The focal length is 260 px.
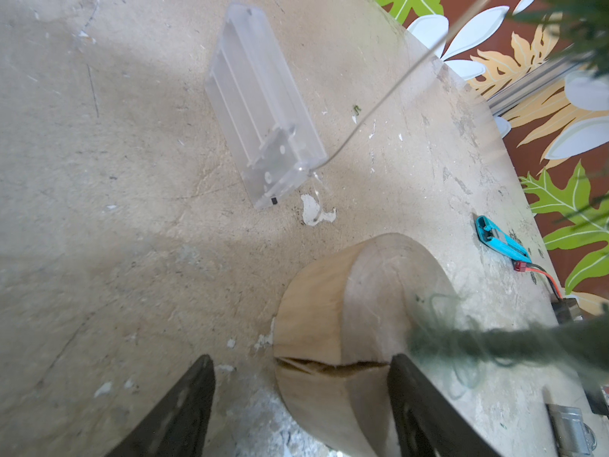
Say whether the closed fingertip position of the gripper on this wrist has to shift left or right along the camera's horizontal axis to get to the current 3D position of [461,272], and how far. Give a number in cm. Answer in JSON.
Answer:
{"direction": "right", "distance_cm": 16.0}

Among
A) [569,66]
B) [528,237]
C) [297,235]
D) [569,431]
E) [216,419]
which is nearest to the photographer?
[216,419]

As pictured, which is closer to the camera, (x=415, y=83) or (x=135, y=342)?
(x=135, y=342)

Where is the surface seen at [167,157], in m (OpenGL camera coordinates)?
(-0.068, 0.033, -0.125)

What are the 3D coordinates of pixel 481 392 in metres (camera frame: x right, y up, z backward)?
(0.149, -0.130, -0.219)

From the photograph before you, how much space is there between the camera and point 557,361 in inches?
3.03

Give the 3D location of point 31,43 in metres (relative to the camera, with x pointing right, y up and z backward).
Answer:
(-0.116, 0.074, -0.106)

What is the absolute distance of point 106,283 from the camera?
0.097 metres

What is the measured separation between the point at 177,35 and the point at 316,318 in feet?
0.557

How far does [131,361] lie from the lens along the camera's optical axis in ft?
0.311

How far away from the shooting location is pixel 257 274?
5.28 inches

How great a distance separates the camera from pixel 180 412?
0.228ft

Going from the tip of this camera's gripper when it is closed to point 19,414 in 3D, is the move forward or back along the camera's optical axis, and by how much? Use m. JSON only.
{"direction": "back", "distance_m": 0.019}

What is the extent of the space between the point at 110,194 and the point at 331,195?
128 millimetres

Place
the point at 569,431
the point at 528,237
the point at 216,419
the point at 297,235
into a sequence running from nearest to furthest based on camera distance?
the point at 216,419, the point at 297,235, the point at 569,431, the point at 528,237

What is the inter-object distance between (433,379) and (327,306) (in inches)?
2.12

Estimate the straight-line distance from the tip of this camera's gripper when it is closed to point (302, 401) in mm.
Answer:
25

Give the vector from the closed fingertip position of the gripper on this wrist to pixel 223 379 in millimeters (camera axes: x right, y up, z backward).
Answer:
(-34, -11, -15)

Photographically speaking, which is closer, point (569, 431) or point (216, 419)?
point (216, 419)

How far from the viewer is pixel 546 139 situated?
551 millimetres

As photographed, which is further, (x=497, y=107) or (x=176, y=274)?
(x=497, y=107)

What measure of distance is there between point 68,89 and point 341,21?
10.82 inches

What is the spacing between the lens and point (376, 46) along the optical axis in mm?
316

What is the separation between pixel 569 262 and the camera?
50.7 centimetres

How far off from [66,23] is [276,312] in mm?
163

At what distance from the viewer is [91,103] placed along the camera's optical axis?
0.113 m
